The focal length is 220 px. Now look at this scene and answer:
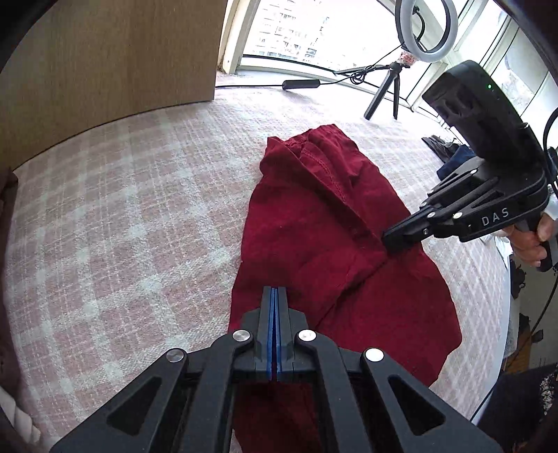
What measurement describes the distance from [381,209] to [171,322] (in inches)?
7.04

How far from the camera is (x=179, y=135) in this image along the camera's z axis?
0.565 ft

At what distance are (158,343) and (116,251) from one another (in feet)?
0.20

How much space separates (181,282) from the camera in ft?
0.37

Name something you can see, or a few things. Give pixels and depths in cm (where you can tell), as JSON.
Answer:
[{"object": "wooden headboard", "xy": [104, 59]}, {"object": "small tripod", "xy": [395, 67]}, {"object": "red garment", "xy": [331, 251], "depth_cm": 14.0}]

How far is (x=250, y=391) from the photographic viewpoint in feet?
0.30

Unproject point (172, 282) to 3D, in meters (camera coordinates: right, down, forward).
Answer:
(-0.061, 0.027, 0.111)

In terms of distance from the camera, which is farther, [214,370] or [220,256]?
[220,256]

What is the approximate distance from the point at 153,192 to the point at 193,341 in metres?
0.10

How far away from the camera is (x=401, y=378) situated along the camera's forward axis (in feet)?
0.16

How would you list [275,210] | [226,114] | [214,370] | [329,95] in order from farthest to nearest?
[329,95] → [226,114] → [275,210] → [214,370]

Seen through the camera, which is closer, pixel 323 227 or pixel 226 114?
pixel 323 227

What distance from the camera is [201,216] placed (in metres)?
0.14

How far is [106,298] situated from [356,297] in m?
0.16

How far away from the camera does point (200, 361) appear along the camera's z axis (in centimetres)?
6.4

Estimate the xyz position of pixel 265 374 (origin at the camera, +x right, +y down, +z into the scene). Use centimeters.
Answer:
(-0.4, 4.7, 6.0)

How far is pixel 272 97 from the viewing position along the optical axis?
0.28 meters

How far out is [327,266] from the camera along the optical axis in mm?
133
